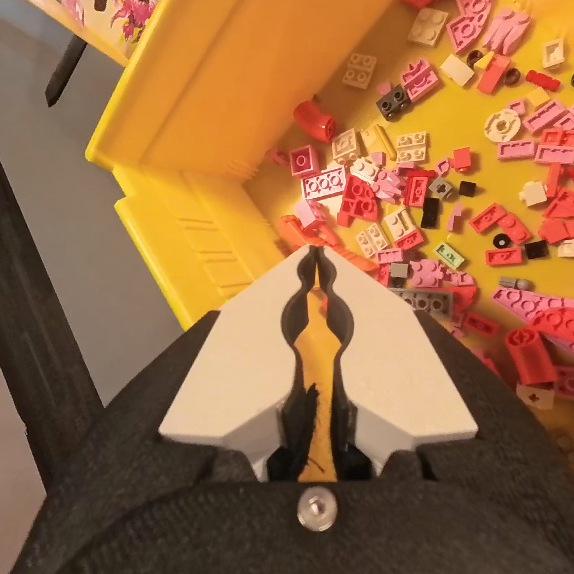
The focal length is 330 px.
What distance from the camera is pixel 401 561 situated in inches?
1.73

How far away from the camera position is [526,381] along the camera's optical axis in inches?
5.93

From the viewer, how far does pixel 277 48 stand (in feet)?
0.575

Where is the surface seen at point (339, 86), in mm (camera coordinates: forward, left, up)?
(204, -35, 127)

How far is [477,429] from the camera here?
0.062m

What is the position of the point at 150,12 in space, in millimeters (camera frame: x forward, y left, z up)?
(198, 76, 159)

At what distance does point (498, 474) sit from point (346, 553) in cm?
3.1

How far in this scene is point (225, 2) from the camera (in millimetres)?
148

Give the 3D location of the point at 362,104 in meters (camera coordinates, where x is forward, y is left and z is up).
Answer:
(0.197, -0.049, 0.112)

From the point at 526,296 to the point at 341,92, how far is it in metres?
0.162

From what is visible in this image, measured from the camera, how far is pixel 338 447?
16.1cm

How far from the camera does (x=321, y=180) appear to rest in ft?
0.700

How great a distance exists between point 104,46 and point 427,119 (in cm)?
20.9

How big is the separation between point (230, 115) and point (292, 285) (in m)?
0.140

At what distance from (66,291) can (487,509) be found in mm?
459

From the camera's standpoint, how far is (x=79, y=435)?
1.901 metres

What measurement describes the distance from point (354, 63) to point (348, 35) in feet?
0.045

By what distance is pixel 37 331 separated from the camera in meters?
2.045
